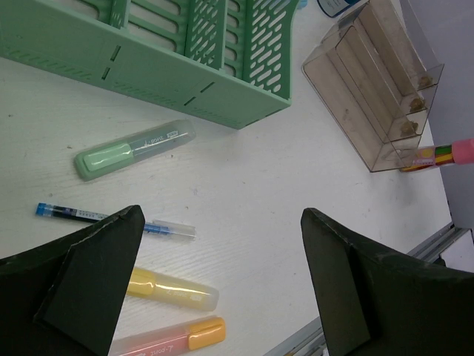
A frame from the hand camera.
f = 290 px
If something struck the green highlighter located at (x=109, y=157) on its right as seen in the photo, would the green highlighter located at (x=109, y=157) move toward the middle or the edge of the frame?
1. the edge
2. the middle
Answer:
1. the edge
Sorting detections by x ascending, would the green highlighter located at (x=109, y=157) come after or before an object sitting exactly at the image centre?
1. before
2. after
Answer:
1. before
